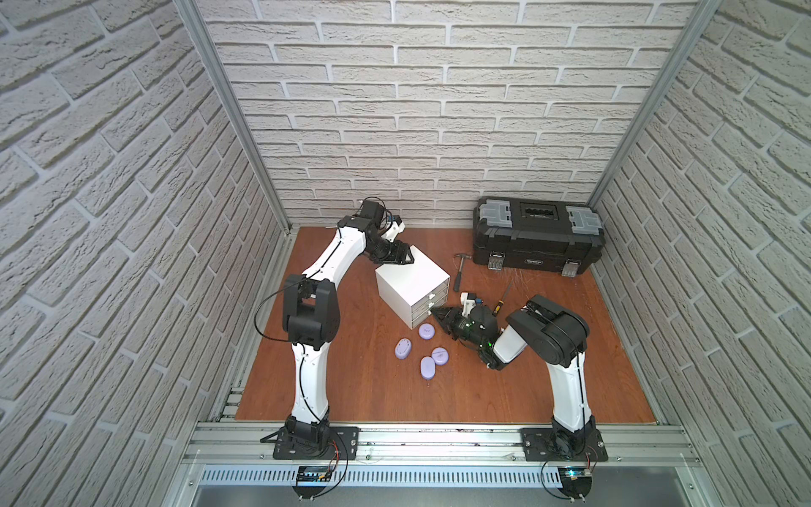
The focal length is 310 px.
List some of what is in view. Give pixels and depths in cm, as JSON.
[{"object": "white drawer cabinet", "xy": [414, 290], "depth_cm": 87.1}, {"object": "steel claw hammer", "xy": [461, 257], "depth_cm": 112.0}, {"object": "aluminium frame rail", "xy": [380, 443], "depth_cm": 76.6}, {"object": "black plastic toolbox", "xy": [564, 238], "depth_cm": 96.6}]
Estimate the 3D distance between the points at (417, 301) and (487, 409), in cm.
33.9
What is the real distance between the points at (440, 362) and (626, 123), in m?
0.910
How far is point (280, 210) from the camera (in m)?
1.168
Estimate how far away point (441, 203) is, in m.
1.177
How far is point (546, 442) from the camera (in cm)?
75.2
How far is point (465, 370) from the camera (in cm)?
87.4
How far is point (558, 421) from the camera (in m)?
0.662
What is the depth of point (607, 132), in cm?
95.9
